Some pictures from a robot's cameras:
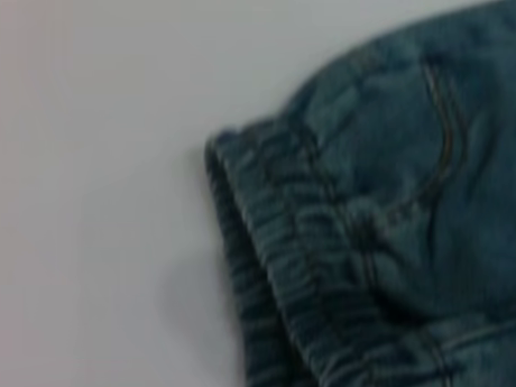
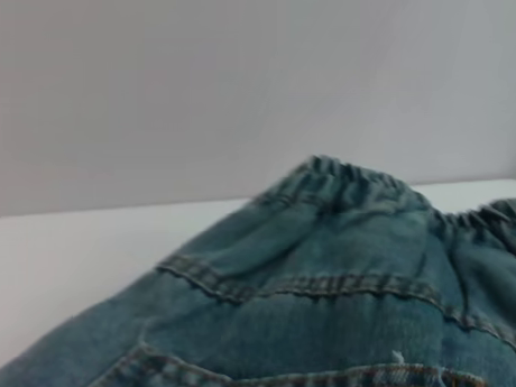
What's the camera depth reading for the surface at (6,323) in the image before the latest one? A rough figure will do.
about 10 in

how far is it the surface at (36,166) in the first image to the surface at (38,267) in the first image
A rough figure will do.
about 2 in

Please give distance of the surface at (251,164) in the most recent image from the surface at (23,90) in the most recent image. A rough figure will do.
about 7 in

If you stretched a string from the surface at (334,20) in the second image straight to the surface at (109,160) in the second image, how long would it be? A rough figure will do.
about 7 in

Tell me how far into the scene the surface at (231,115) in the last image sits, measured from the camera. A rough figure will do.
about 17 in

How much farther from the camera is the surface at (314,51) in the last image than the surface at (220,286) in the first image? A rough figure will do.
7 in

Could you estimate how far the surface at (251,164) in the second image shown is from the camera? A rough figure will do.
about 18 in

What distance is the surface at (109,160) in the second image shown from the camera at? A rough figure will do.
about 16 in

